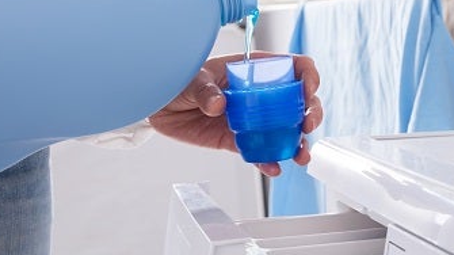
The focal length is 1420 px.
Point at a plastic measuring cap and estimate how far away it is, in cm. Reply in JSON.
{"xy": [264, 109], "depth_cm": 106.0}
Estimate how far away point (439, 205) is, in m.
0.88
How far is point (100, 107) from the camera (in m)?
0.98
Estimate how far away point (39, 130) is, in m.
0.97
